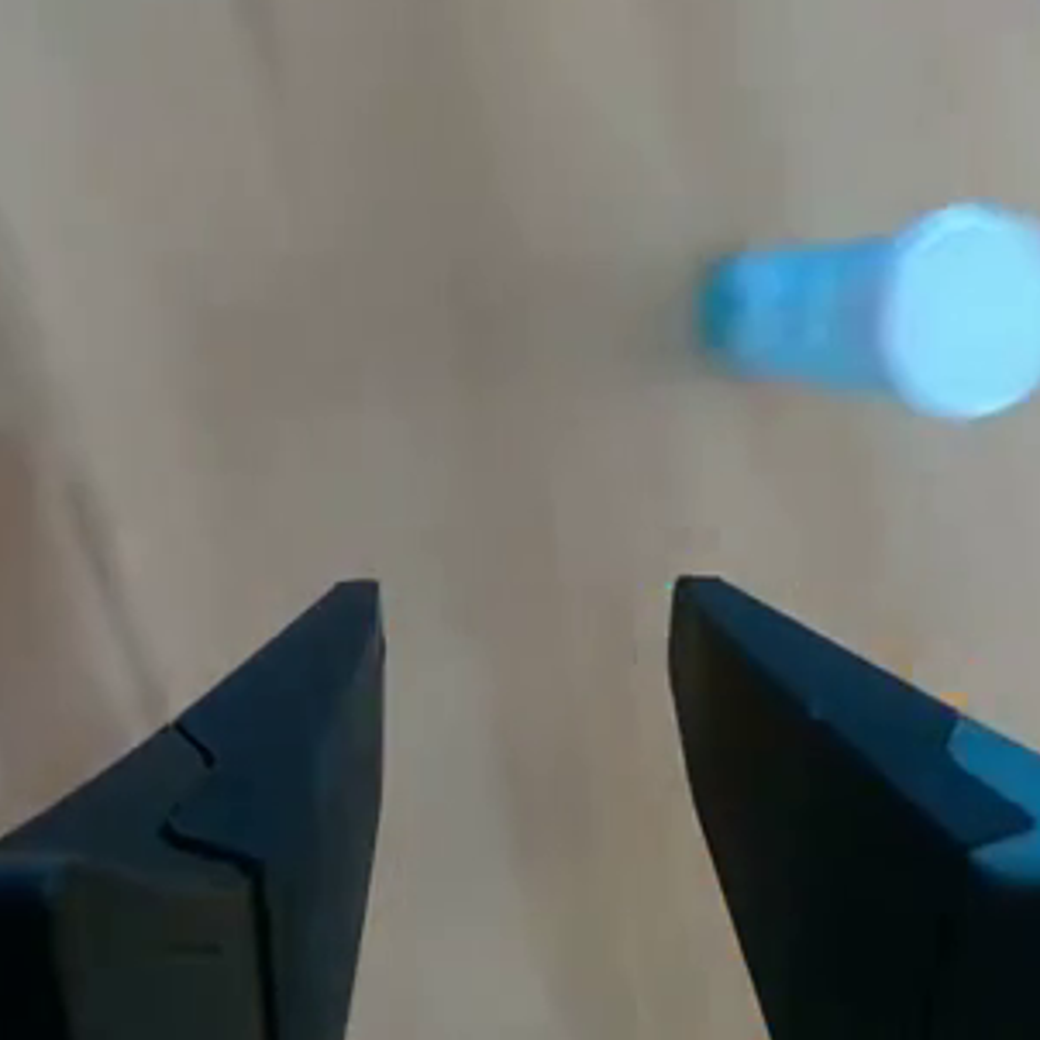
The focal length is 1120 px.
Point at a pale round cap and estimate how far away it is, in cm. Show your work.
Position in the image: (979, 304)
Opposite edges: (958, 419), (993, 208)
Size in pixels = √((993 − 958)² + (419 − 208)²) = 214 px
True size ≈ 2.8 cm
Distance = focal length × true size ÷ size in pixels = 1120 × 2.8 ÷ 214 = 14.7 cm
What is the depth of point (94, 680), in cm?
33.3
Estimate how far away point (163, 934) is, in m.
0.043
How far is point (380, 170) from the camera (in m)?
0.187
